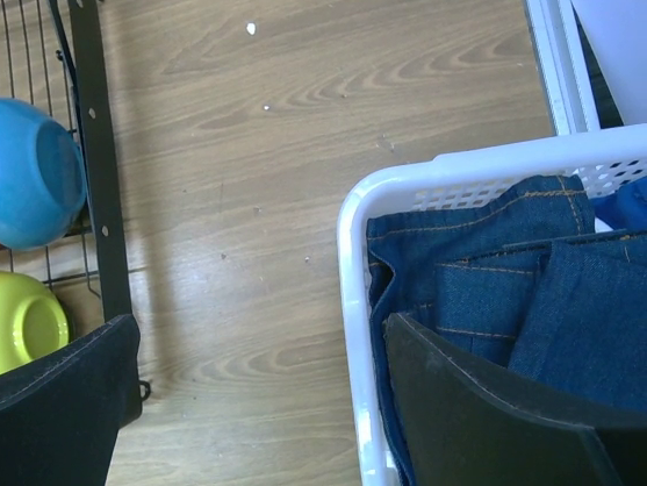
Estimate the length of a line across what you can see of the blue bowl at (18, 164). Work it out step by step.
Actual size: about 10.7 cm
Opposite edges: (1, 99), (38, 245)
Size in pixels = sqrt((38 - 1)^2 + (245 - 99)^2) = 151 px
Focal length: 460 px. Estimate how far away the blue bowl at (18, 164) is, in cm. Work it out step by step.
Distance from the camera = focal length * actual size / size in pixels = 460 * 10.7 / 151 = 32.6 cm
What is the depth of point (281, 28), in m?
0.396
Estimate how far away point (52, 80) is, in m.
0.426
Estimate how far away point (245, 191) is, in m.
0.392
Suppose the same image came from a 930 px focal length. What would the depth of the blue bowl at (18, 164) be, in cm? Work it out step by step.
Distance from the camera = focal length * actual size / size in pixels = 930 * 10.7 / 151 = 65.9 cm
